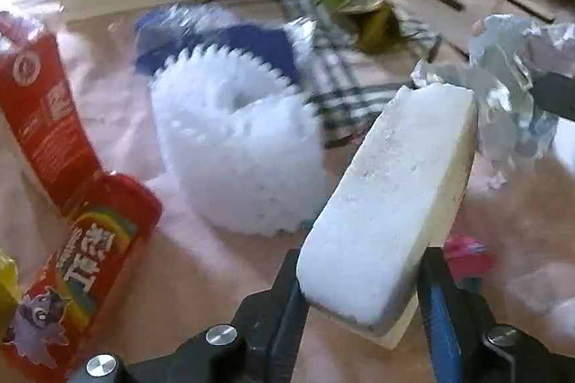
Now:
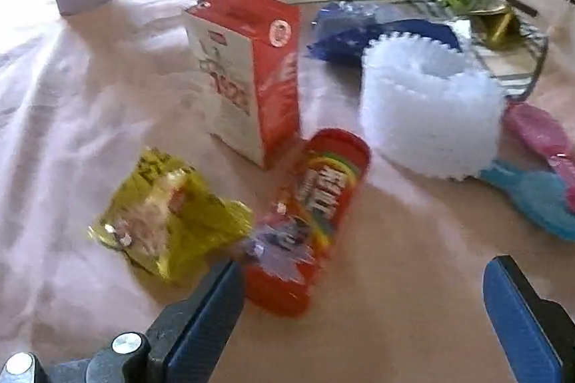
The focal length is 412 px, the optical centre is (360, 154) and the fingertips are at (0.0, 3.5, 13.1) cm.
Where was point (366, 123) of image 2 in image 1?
[167, 162]
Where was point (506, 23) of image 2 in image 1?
[382, 22]
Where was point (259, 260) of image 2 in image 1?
[15, 338]
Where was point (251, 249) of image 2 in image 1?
[13, 323]
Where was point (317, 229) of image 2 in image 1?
[73, 304]
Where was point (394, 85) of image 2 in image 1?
[171, 121]
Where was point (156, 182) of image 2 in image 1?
out of view
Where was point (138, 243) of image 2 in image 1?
out of view
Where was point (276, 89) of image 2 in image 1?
[52, 128]
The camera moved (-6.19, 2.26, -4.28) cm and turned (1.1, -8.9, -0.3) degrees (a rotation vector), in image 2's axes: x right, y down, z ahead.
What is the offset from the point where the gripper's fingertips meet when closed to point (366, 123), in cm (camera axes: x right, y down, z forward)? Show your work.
In image 1: (167, 162)
Lens distortion: too large to triangulate
Estimated depth ≈ 22.2 cm
Right of the camera = (x − centre x) × depth ÷ focal length = (366 − 360) × 22.2 ÷ 412 = 0.3 cm
Down from the camera = (y − centre y) × depth ÷ focal length = (123 − 154) × 22.2 ÷ 412 = -1.7 cm
Offset = (right, down, depth) − fingertips = (0.3, -1.7, 22.2) − (0.0, 3.5, 13.1) = (0.3, -5.2, 9.1) cm
Between the fingers? no
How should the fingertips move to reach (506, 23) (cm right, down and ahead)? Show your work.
In image 1: (382, 22)
Lens distortion: too large to triangulate
Estimated depth ≈ 30.4 cm
Right of the camera ≈ 11.8 cm
Down from the camera ≈ -10.6 cm
Offset = (right, down, depth) − fingertips = (11.8, -10.6, 30.4) − (0.0, 3.5, 13.1) = (11.8, -14.1, 17.3) cm
Between the fingers? no
